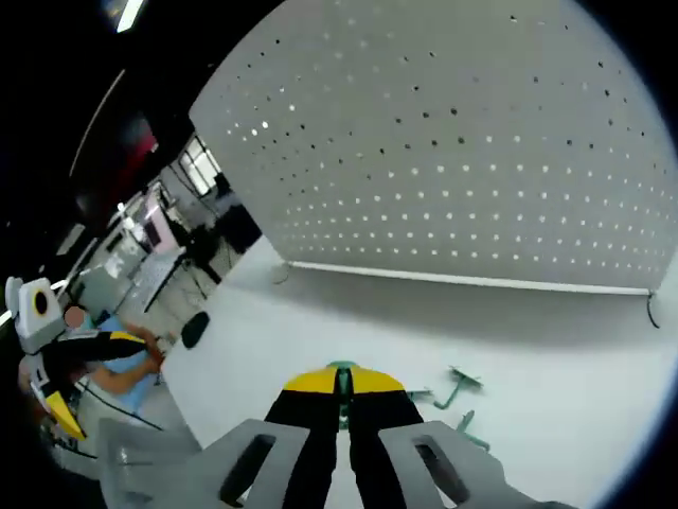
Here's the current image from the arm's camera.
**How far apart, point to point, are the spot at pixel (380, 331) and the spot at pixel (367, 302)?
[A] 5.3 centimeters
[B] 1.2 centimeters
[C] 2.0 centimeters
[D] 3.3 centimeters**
[A]

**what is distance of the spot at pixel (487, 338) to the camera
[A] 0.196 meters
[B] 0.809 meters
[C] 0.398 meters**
[A]

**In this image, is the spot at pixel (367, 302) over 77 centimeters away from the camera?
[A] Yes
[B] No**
[B]

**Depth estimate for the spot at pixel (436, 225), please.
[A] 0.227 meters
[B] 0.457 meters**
[A]

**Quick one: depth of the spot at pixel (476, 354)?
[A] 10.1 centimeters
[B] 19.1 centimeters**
[B]

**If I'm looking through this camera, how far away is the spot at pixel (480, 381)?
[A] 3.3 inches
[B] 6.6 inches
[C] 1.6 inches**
[B]

